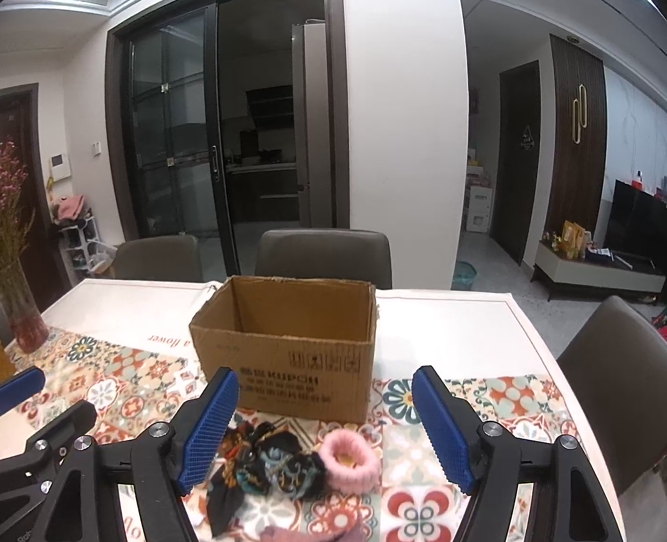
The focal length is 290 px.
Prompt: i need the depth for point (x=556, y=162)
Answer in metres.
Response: That's 1.769 m.

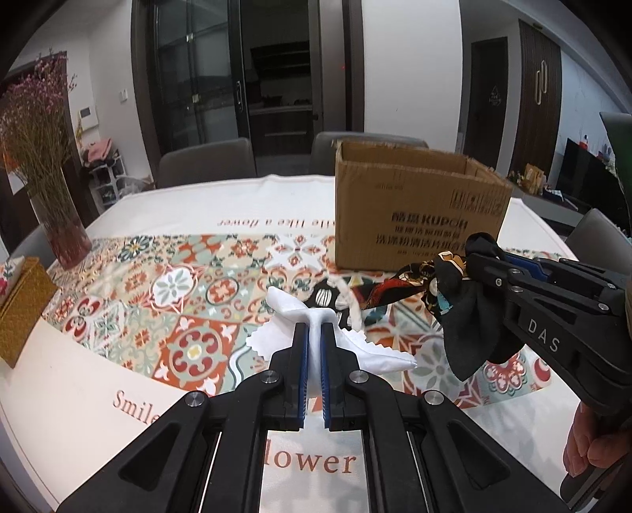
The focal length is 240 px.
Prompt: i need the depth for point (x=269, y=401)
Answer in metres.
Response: That's 0.066 m.

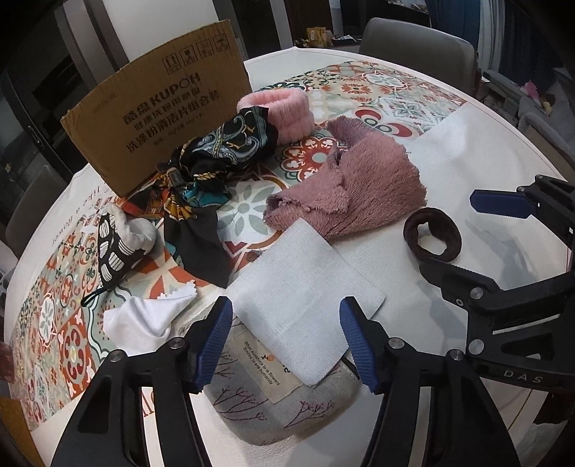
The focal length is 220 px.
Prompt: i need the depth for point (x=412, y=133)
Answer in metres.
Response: That's 0.218 m.

